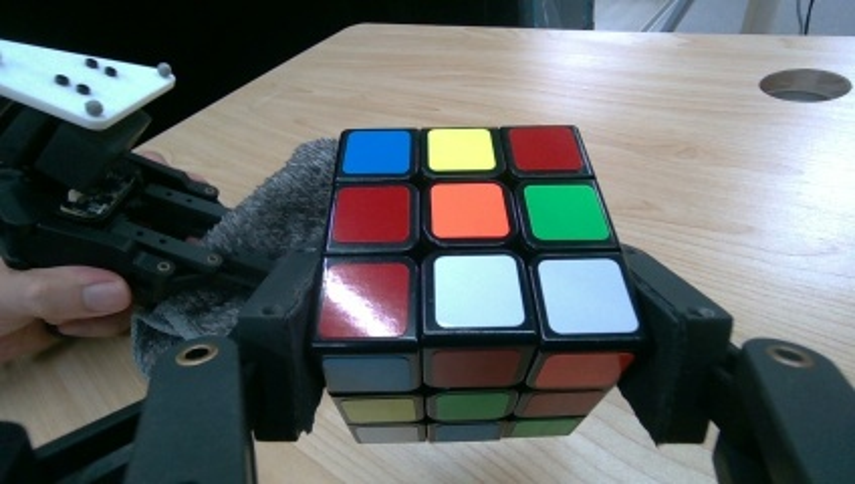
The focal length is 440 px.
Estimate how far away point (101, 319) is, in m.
0.226
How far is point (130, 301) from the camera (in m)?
0.199
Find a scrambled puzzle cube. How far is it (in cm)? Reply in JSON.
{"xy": [476, 337], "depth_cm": 7.4}
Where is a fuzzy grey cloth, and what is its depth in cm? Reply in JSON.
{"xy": [277, 220], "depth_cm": 24.1}
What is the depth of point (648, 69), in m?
0.365
